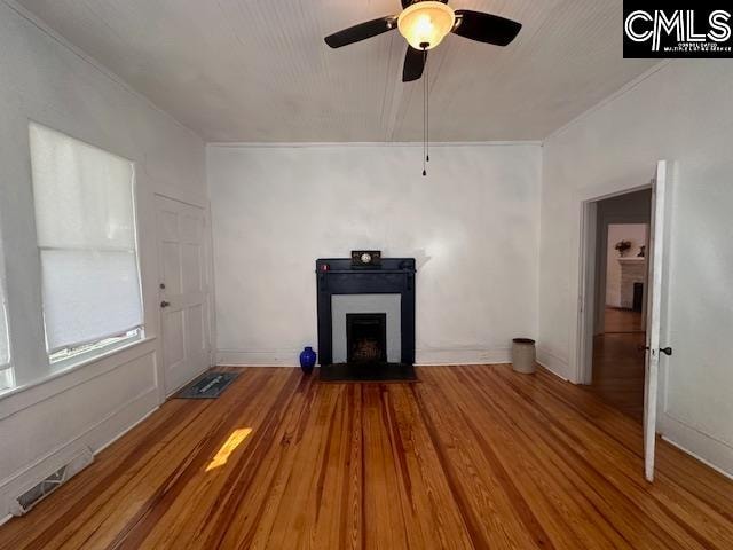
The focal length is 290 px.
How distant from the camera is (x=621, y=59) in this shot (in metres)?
2.07

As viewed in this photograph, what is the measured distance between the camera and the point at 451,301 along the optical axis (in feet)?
12.1

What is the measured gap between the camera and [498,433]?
223 centimetres

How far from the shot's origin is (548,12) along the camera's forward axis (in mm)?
1672

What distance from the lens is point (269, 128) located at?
3156mm

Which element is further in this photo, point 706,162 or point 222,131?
point 222,131

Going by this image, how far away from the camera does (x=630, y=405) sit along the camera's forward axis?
263 centimetres

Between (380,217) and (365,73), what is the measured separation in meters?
1.65

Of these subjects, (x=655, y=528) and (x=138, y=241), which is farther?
(x=138, y=241)

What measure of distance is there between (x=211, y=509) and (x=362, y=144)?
361cm

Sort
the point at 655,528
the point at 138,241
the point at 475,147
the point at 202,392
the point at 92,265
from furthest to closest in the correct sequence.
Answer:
the point at 475,147 → the point at 202,392 → the point at 138,241 → the point at 92,265 → the point at 655,528

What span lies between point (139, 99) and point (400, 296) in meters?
3.21

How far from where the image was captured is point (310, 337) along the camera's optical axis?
3.69 metres

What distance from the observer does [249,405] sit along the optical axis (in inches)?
107

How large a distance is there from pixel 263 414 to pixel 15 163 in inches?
91.9

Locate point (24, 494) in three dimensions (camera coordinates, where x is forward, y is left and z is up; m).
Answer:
(1.59, 1.88, -1.21)

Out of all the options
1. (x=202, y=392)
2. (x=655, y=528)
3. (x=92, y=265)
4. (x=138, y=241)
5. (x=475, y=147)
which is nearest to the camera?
(x=655, y=528)

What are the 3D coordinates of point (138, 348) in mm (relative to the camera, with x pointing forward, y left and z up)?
(2455, 1944, -628)

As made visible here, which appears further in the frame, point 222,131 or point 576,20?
point 222,131

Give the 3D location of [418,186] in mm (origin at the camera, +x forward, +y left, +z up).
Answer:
(3629, -655, 1116)

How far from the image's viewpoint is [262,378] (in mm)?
3316

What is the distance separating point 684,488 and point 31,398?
3803 millimetres

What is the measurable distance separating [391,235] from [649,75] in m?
2.58
